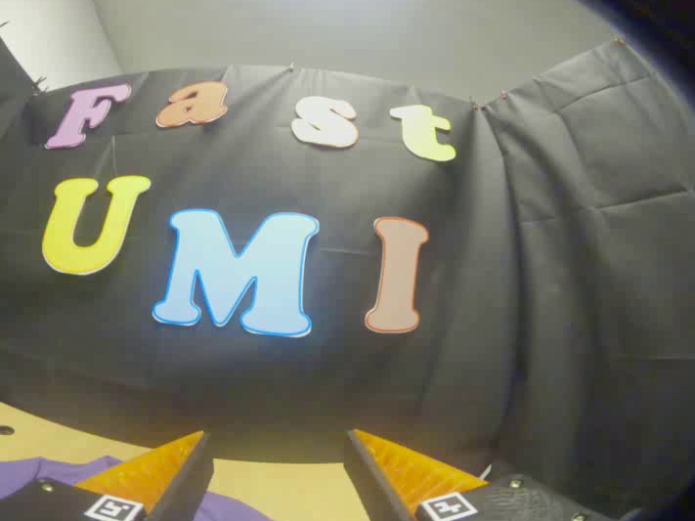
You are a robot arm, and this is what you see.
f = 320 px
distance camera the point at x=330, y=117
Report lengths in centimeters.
86.2 cm

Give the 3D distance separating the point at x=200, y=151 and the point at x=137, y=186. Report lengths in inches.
7.8 in

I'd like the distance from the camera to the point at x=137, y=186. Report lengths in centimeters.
65.0 cm

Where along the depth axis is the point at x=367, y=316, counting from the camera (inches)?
26.7 in

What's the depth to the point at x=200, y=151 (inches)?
28.7 in

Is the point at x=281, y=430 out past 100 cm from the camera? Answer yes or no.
no

